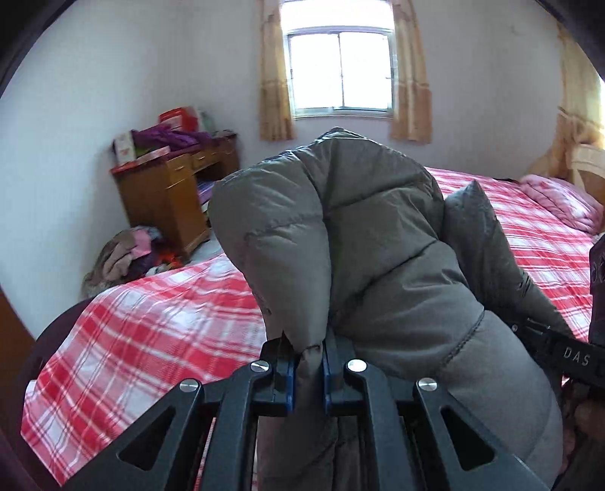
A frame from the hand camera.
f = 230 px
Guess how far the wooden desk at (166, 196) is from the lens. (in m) 1.33
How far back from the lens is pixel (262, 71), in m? 1.66
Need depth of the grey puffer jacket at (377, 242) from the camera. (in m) 0.12
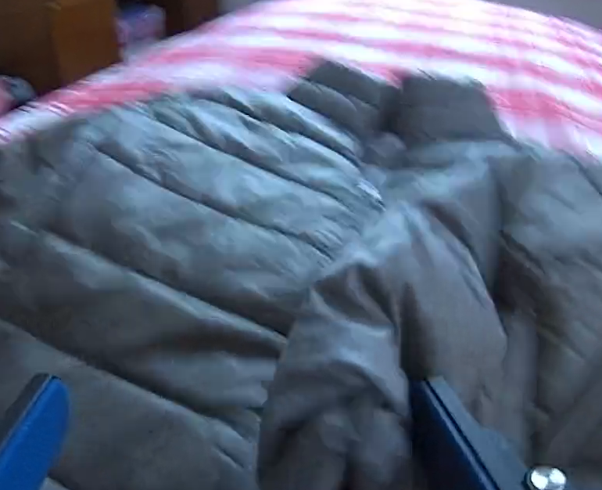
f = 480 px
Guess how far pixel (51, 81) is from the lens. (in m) 1.60
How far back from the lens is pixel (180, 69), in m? 0.61
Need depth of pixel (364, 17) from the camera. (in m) 0.87
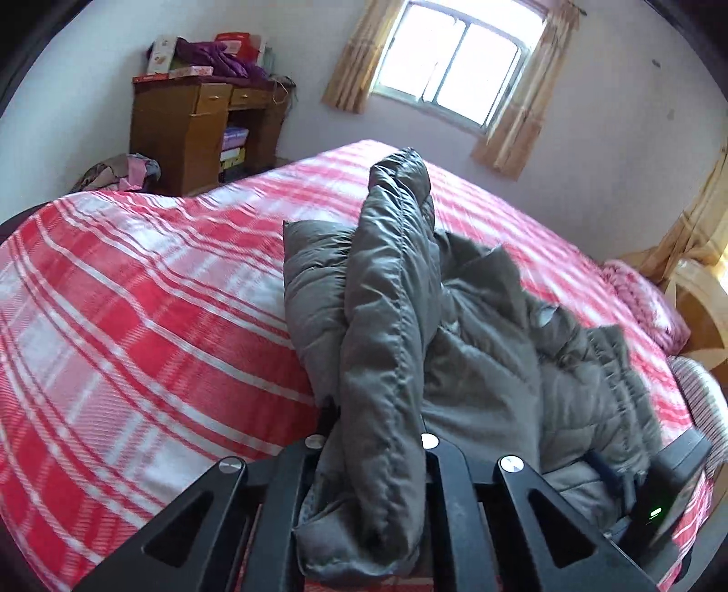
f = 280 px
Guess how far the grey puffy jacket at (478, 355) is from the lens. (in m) 0.17
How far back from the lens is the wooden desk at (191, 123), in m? 0.98
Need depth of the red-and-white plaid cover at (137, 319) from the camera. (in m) 0.17
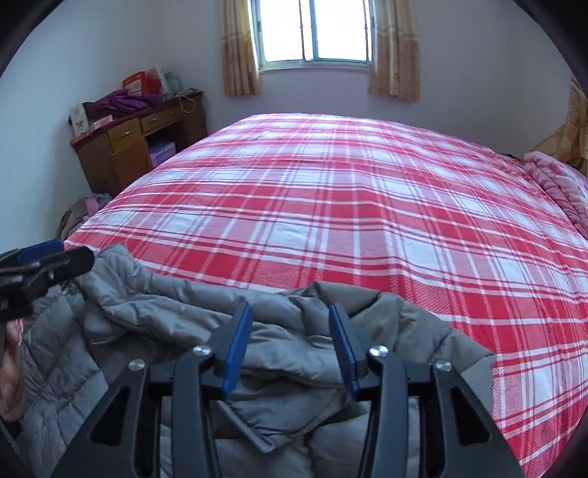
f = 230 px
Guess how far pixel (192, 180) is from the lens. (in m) 0.42
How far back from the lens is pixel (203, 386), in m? 0.07
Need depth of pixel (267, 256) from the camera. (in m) 0.25
